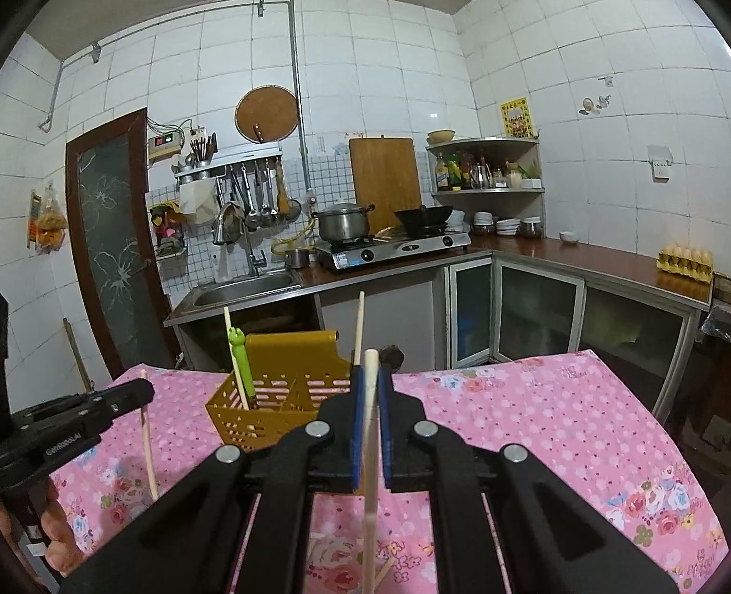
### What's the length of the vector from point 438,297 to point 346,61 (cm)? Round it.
156 cm

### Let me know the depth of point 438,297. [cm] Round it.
137 cm

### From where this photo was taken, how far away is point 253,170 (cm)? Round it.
135 cm

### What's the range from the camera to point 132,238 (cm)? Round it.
125 cm

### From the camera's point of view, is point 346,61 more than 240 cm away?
no

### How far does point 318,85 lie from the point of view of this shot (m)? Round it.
1.39 m

